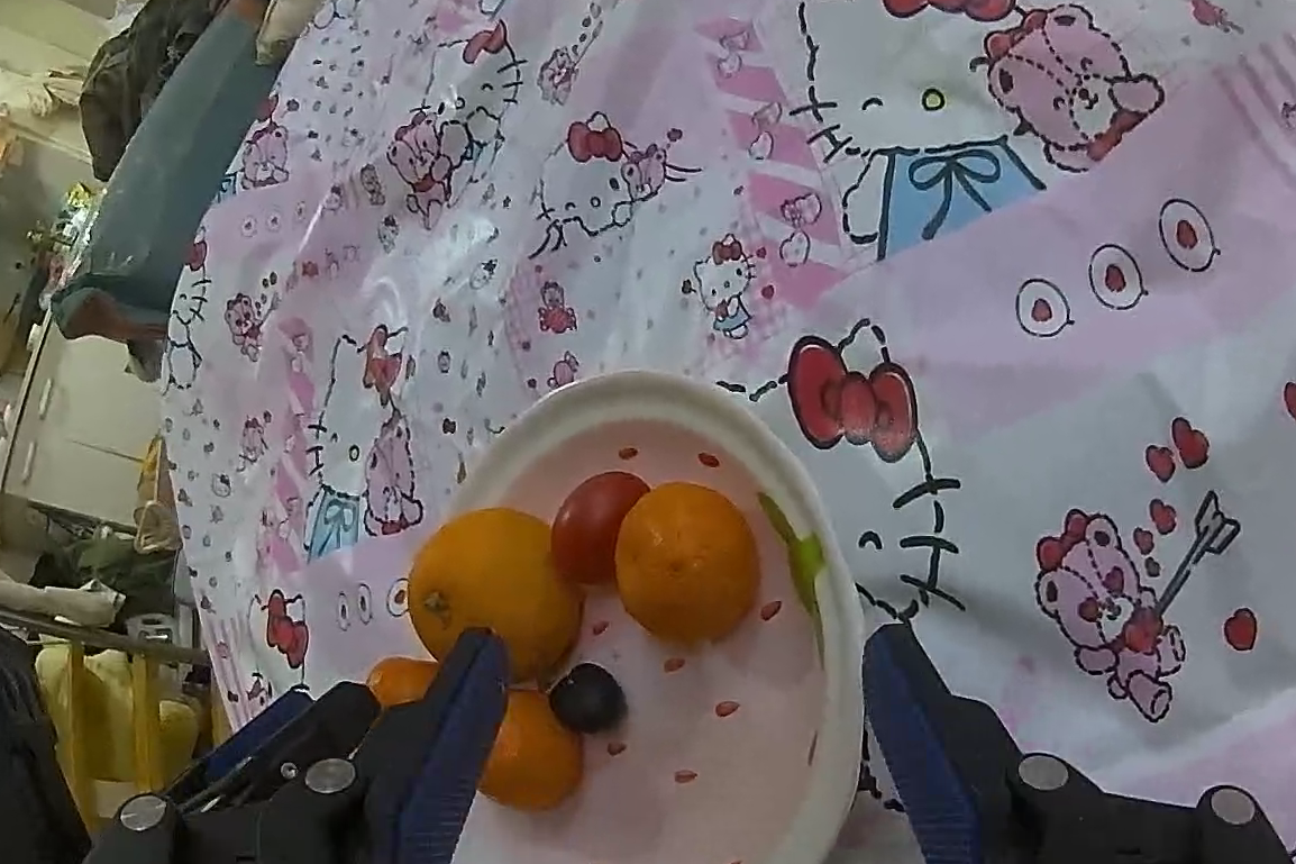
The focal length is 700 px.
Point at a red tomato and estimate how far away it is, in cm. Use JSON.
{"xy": [598, 524], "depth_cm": 21.7}
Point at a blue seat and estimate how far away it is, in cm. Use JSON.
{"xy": [160, 164], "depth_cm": 44.6}
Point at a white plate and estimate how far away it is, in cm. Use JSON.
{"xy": [802, 861], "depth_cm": 14.7}
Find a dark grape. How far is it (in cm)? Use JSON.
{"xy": [589, 697], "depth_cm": 21.4}
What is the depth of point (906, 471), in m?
0.170
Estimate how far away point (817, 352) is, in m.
0.197
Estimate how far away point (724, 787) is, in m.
0.191
